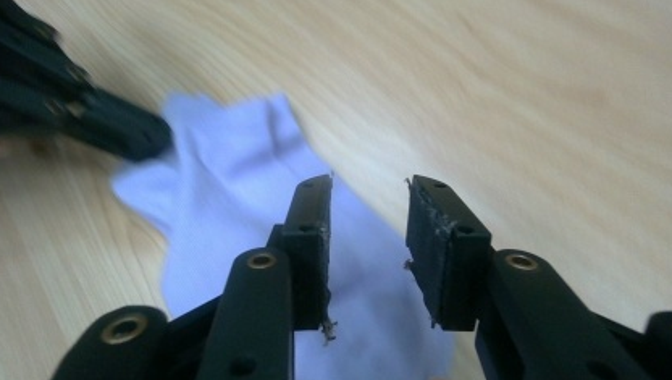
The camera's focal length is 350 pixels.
Q1. Is it the case that the point at (222, 60) lies farther from the camera than the point at (120, 217)?
A1. yes

Q2. What depth would a depth sensor at the camera report for the point at (243, 68)? Roughly is fine. Write numbers in words.
A2. two hundred eighteen millimetres

Q3. The point at (394, 177) is it farther from camera than the point at (367, 41)?
A3. no

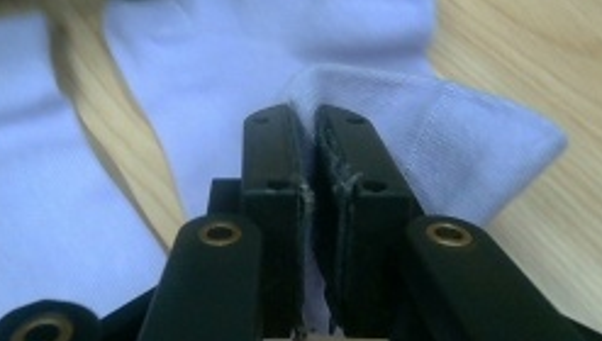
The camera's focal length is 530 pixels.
Q4. Is it the case that the point at (593, 84) lies farther from the camera than the point at (271, 130)?
A4. yes

Q5. What depth would a depth sensor at the camera report for the point at (508, 42)? Roughly is fine. Write numbers in words.
A5. one hundred sixty-five millimetres

Q6. The point at (296, 244) is it farther from camera than the point at (488, 179)?
A6. no

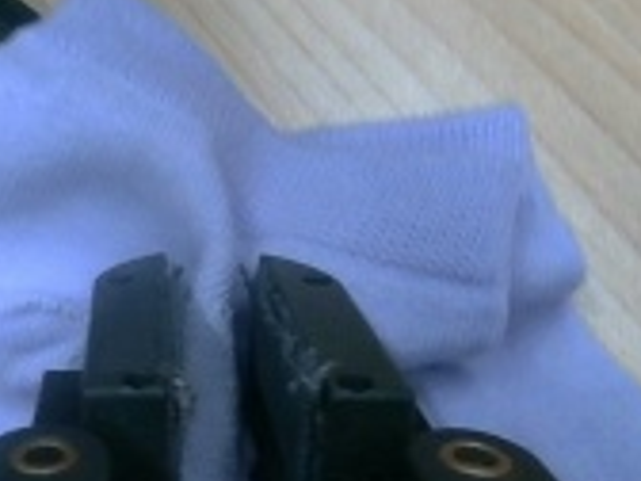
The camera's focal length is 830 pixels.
Q7. What depth would a depth sensor at the camera report for the point at (36, 307)? Roughly is fine. Write numbers in words.
A7. ninety-three millimetres

Q8. The point at (307, 391) is it farther from camera than the point at (608, 311)?
A8. no

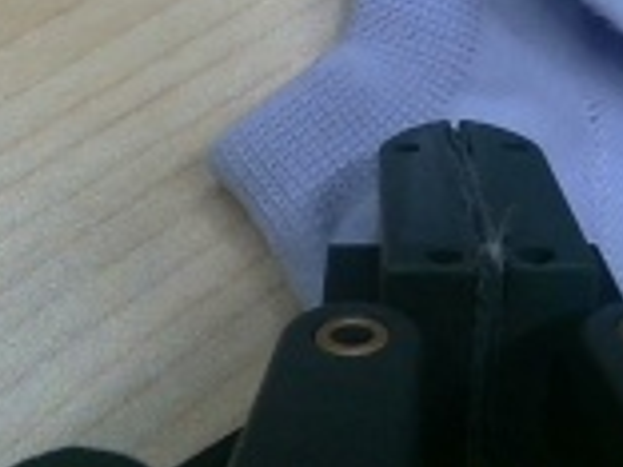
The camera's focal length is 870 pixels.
Q9. What depth would a depth sensor at the camera report for the point at (125, 353)? Roughly is fine. Write numbers in words.
A9. one hundred seven millimetres

Q10. The point at (361, 53) is it farther from camera than the point at (377, 389)?
A10. yes

